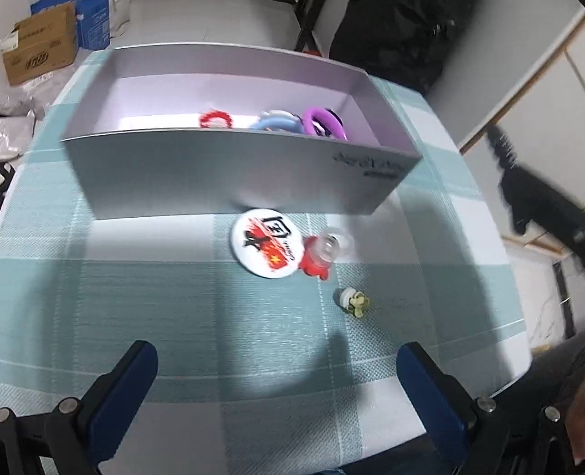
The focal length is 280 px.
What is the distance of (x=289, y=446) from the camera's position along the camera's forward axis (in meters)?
0.107

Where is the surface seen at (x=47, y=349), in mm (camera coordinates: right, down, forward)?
(-121, 52, 90)

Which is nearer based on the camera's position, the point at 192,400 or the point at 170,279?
the point at 192,400

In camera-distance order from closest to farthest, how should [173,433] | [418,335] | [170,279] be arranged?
[173,433]
[170,279]
[418,335]

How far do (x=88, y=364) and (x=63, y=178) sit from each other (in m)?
0.119

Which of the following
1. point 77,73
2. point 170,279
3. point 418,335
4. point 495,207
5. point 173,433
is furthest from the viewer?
point 495,207

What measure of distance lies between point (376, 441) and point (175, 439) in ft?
0.344

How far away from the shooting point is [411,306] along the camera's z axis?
168mm

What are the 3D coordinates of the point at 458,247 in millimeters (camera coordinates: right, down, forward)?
(143, 6, 212)

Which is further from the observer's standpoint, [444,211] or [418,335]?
[444,211]

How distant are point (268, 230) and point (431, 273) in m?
0.123

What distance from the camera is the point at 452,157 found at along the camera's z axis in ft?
0.942

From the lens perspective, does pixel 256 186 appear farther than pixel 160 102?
No

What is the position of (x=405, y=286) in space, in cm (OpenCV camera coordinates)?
(7.5, 3.1, 17.4)

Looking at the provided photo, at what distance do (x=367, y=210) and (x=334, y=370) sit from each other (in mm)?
107

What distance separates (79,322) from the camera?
0.104 m

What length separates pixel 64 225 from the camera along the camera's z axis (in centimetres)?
12.2

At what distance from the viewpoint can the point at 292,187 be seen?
0.150 metres

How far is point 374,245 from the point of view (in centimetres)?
18.2

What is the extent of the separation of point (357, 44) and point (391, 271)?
1.639ft

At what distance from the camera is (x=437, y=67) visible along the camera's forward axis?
41.2 cm

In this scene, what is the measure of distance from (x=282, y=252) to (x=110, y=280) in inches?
3.66

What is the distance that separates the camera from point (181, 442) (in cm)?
9.4
